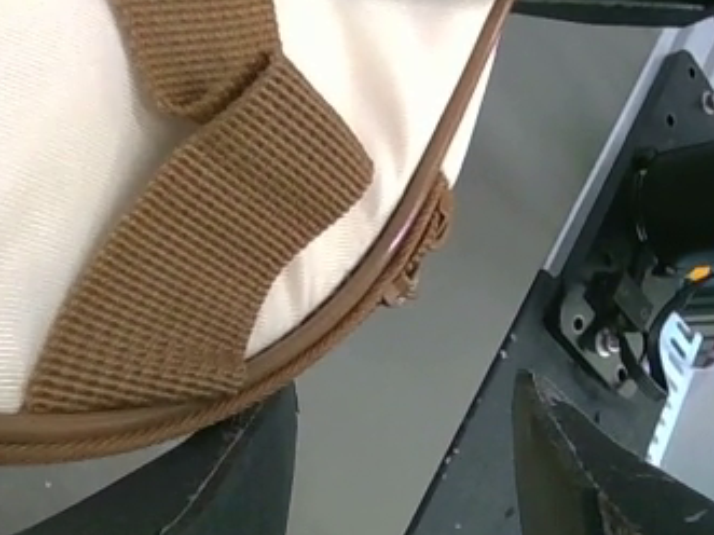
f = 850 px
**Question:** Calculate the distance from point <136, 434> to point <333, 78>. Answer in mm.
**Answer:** Straight line: 57 mm.

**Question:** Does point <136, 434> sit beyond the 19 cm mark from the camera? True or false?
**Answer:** False

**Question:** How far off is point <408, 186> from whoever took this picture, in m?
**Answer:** Approximately 0.131 m.

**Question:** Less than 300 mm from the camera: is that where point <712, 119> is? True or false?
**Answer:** False

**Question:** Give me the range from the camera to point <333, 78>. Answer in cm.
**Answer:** Approximately 12.4 cm.

